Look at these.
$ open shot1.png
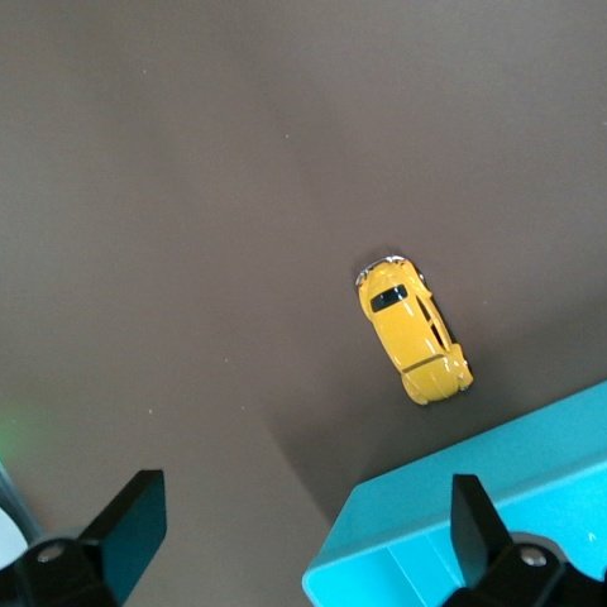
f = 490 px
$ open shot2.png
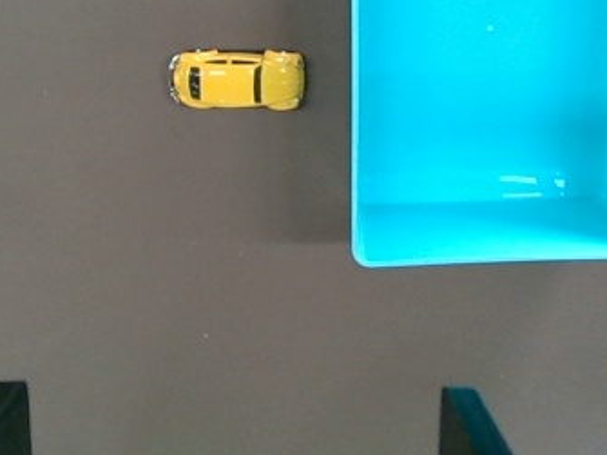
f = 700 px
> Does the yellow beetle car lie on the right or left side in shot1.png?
right
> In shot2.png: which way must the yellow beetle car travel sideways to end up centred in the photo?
right
